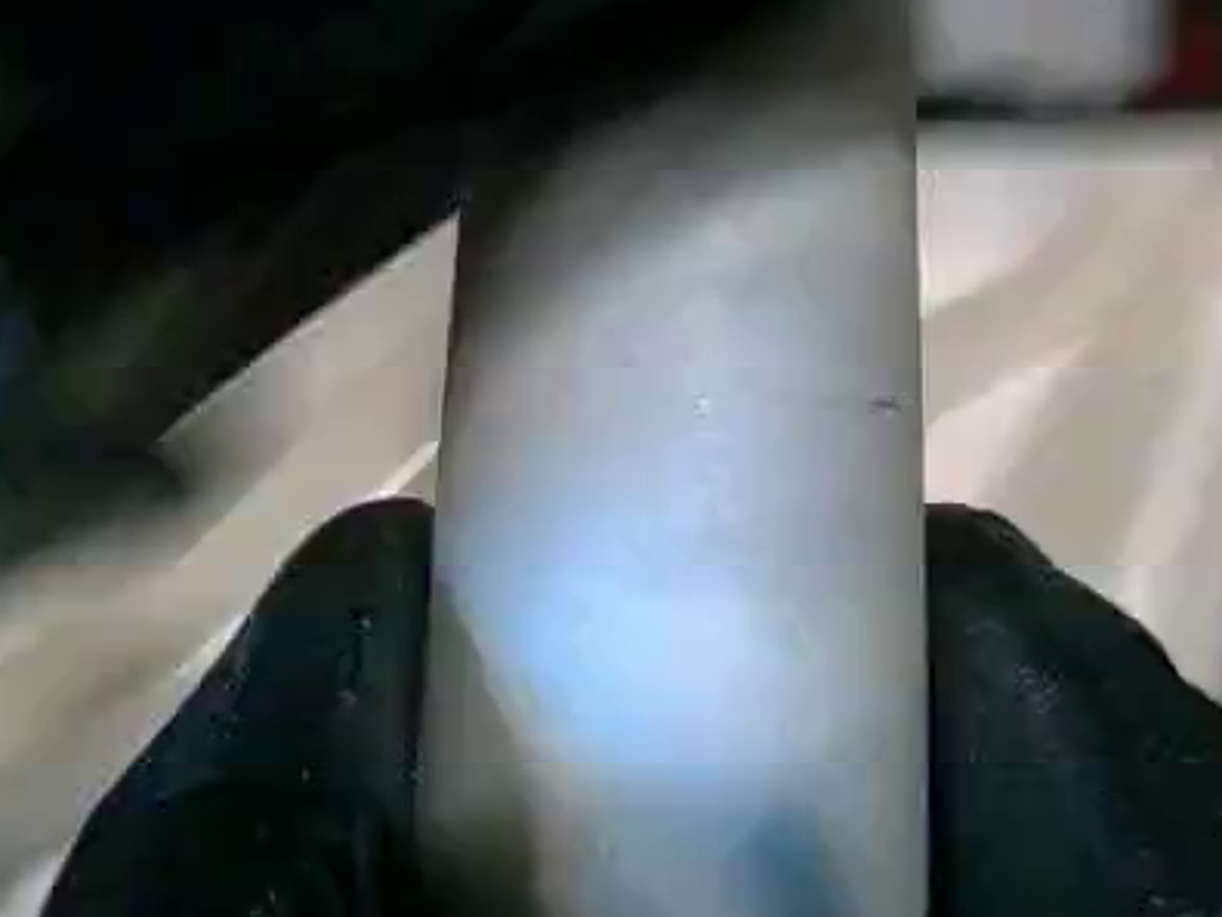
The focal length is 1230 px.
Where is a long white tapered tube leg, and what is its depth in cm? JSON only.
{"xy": [677, 807], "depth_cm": 7.9}
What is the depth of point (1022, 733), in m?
0.077
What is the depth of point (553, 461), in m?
0.089
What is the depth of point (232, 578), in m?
0.399
